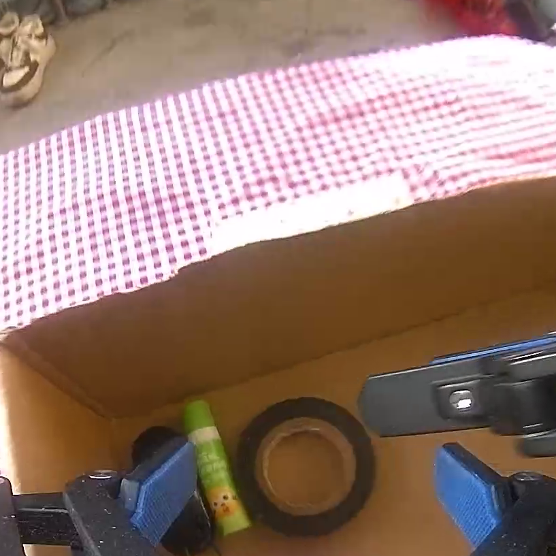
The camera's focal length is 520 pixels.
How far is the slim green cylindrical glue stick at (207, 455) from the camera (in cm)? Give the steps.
Actual size ≈ 6.5 cm
Opposite edges: (189, 402), (235, 533)
Apparent size = √((235 − 189)² + (533 − 402)²) = 139 px
Distance = focal length × actual size ÷ apparent size = 520 × 6.5 ÷ 139 = 24.3 cm
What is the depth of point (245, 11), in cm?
108.4
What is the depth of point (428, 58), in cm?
35.4
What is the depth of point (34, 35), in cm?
92.3
